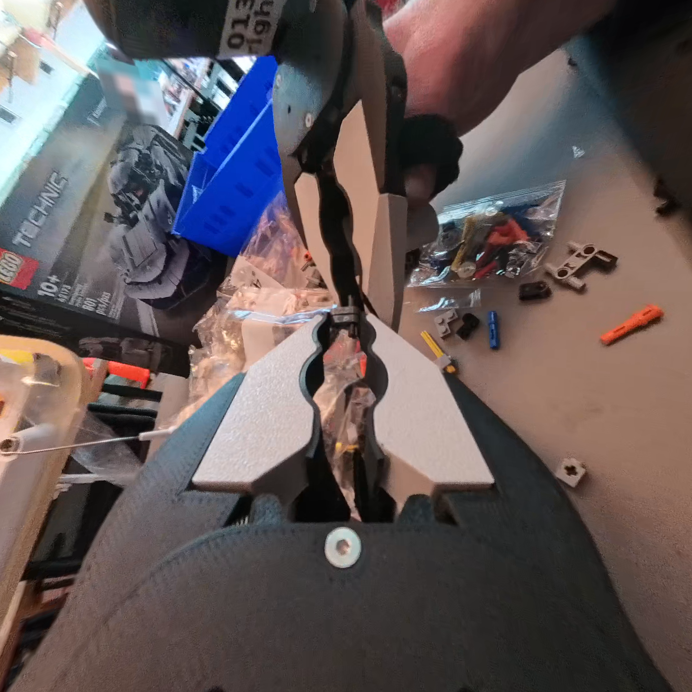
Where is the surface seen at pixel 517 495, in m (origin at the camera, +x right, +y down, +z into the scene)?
(0.036, 0.031, 0.061)

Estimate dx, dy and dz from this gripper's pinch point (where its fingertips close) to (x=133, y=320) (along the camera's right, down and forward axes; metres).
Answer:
(-0.294, -0.020, 0.249)

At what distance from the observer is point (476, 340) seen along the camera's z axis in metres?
0.19

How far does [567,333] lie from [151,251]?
524 mm

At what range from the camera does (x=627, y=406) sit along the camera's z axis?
13.3cm

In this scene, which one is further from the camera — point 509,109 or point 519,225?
point 509,109

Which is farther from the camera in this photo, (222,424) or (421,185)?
(421,185)

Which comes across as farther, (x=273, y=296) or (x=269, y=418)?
(x=273, y=296)

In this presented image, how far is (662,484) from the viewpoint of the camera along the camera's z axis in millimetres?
119

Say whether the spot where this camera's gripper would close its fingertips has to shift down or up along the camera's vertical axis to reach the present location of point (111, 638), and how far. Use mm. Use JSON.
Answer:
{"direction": "down", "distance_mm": 56}

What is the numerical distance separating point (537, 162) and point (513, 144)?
1.21 inches

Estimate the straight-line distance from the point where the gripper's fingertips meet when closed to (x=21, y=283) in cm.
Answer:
40.7

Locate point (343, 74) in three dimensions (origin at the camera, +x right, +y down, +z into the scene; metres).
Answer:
(-0.001, -0.116, 0.125)

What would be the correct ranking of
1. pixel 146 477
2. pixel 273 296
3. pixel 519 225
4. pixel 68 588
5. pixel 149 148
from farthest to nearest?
pixel 68 588 → pixel 149 148 → pixel 273 296 → pixel 519 225 → pixel 146 477

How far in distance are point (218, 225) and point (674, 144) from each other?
0.47m

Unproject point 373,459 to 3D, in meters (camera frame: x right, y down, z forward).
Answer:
(0.007, 0.028, 0.072)

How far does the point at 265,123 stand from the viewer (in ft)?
1.05

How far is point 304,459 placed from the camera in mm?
69

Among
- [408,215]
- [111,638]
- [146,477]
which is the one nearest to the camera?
[111,638]

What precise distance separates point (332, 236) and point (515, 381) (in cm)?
13.3

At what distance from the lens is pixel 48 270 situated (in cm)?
34.6

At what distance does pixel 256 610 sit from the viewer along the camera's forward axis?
0.139 ft

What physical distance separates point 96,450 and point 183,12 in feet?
0.83

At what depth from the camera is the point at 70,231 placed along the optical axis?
37.1 centimetres

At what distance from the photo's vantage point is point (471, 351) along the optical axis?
188 mm

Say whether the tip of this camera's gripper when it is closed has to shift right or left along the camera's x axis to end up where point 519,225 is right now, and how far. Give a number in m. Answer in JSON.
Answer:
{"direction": "right", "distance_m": 0.112}

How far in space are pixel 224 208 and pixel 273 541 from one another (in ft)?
1.52
